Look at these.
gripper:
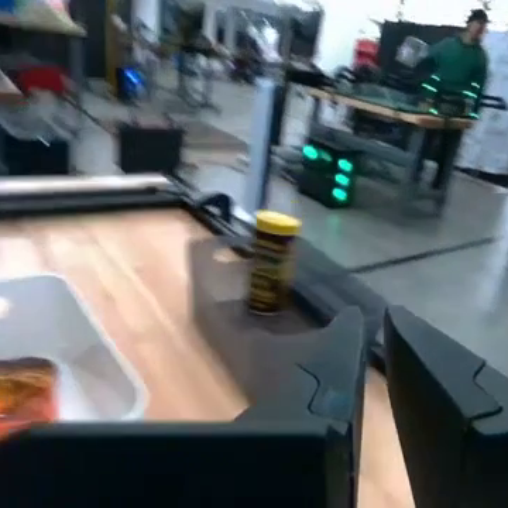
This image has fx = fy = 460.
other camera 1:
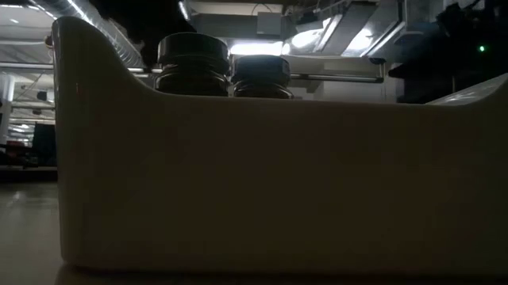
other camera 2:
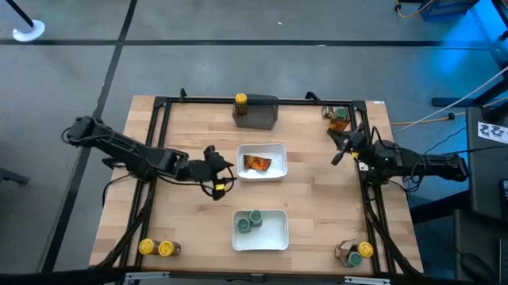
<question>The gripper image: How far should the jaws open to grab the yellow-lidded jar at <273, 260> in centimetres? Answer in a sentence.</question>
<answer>The estimated width of the yellow-lidded jar at <273, 260> is 4.3 cm.</answer>
